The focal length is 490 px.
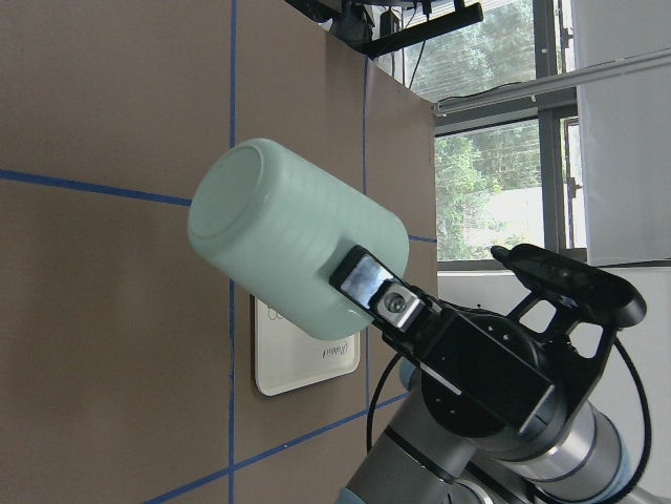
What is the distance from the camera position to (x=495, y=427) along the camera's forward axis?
0.950 feet

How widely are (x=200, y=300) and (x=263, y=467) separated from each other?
1.021 feet

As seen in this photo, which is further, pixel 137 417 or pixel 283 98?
pixel 283 98

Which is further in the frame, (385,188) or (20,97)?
(385,188)

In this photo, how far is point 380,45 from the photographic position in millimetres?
1226

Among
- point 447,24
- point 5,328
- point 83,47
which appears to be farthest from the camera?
point 447,24

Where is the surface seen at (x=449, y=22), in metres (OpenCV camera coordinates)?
(0.261, -0.532, 1.118)

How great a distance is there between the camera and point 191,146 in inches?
28.01

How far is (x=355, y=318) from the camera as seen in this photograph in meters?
0.31

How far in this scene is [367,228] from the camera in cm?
30.7

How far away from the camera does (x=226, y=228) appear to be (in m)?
0.28

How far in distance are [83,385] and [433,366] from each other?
0.47m

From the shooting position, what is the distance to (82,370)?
22.41 inches

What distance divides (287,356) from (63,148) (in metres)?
0.49

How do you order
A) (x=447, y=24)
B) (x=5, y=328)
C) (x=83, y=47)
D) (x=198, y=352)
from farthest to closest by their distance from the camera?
(x=447, y=24)
(x=198, y=352)
(x=83, y=47)
(x=5, y=328)

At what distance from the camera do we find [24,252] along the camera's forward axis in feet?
1.72

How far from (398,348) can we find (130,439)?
0.47m

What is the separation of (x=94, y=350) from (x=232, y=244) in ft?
1.32

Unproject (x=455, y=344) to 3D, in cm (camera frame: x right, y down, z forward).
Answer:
(6.8, 5.1, 27.5)

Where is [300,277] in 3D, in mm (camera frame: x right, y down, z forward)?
(-21, 14, 288)

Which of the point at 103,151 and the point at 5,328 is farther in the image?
the point at 103,151

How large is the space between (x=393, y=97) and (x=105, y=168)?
0.82m

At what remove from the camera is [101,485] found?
0.58 metres
